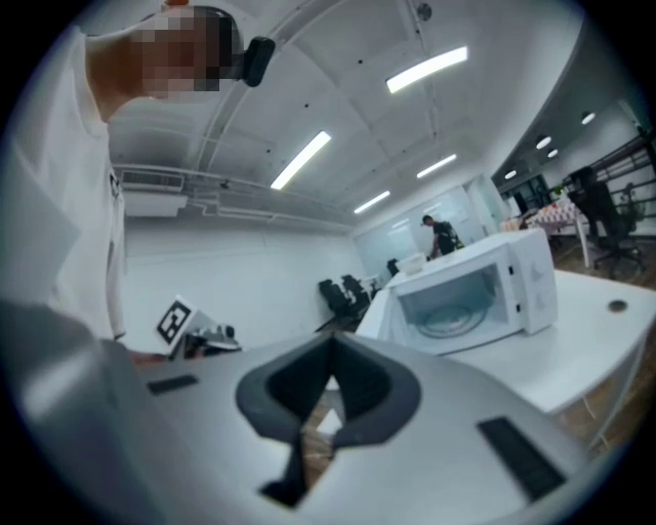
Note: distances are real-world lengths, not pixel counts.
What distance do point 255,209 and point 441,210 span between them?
17.824 feet

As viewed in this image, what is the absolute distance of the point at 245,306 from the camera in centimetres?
259.8

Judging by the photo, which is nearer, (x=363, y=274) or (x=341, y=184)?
(x=341, y=184)

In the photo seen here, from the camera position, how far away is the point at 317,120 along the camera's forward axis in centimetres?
226.3

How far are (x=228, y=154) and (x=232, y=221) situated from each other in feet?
4.562

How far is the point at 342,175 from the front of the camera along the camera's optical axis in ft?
14.240

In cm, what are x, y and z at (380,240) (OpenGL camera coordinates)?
(183.1, 65.5, -564.3)

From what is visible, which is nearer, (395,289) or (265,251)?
(395,289)

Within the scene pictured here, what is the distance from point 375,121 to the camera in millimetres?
2656

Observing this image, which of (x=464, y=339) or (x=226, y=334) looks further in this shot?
(x=464, y=339)

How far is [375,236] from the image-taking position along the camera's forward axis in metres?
5.741

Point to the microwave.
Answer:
(478, 292)

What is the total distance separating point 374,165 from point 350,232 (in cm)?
280.9

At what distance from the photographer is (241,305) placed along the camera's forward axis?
8.362 ft

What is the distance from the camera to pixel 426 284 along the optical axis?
0.375m

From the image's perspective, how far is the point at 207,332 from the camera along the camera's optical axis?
0.523 ft

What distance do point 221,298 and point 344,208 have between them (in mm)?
4520

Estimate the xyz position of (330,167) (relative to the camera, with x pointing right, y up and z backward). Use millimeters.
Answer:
(-44, 2426, -3805)
